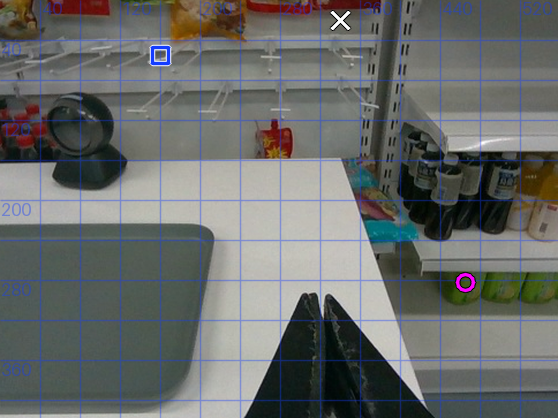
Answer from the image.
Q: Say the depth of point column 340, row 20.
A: 107.9 centimetres
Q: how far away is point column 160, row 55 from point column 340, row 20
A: 43.6 centimetres
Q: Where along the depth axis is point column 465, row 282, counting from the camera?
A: 122.9 centimetres
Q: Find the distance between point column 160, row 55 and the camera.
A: 109.8 centimetres
